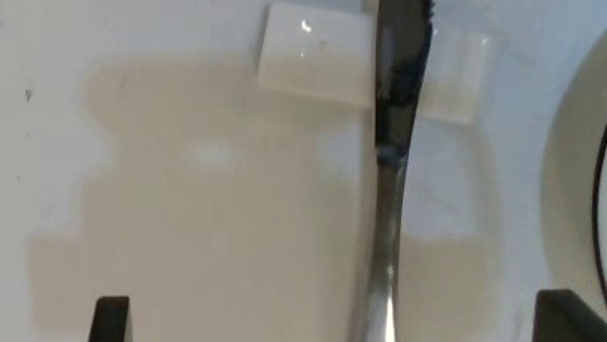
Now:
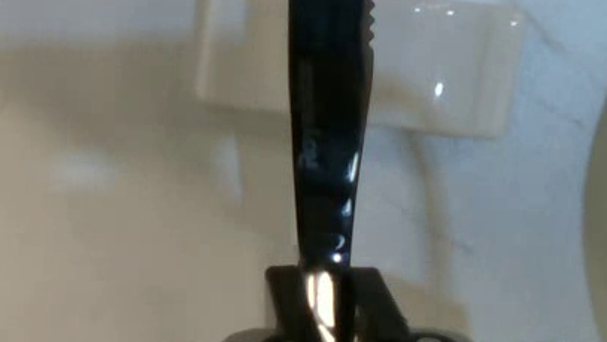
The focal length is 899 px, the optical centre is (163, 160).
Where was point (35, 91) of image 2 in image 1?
[147, 76]
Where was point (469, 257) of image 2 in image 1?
[453, 212]
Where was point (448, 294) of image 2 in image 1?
[436, 239]
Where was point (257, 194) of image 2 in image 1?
[300, 157]
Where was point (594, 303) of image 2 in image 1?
[546, 252]
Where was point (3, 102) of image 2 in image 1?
[125, 82]
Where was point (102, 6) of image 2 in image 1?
[197, 18]
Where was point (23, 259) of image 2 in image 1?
[132, 194]
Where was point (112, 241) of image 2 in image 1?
[195, 185]
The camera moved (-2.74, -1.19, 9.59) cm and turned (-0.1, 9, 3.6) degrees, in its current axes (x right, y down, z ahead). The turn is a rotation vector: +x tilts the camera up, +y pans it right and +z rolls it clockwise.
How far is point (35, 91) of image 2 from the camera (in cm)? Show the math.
In image 1: (147, 76)
Lens distortion: small
Without the rotation = (147, 76) rotated by (0.1, -9, -3.6) degrees = (-1, 79)
Parallax in x = -1 - 35 = -36 px
Pixels from centre = -1 - 163 = -164 px
Depth = (focal length * move right - pixels from centre * move ahead) / parallax = (899 * (-2.74) - (-164) * 9.59) / (-36) = (-2463.26 - (-1572.76)) / (-36) = -890.5 / (-36) = 24.7 cm
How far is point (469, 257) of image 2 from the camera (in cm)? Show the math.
In image 1: (453, 212)
Lens distortion: small
Without the rotation = (453, 212) rotated by (0.1, -9, -3.6) degrees = (306, 195)
Parallax in x = 306 - 469 = -163 px
Pixels from centre = 306 - 163 = 143 px
Depth = (focal length * move right - pixels from centre * move ahead) / parallax = (899 * (-2.74) - 143 * 9.59) / (-163) = (-2463.26 - 1371.37) / (-163) = -3834.63 / (-163) = 23.5 cm
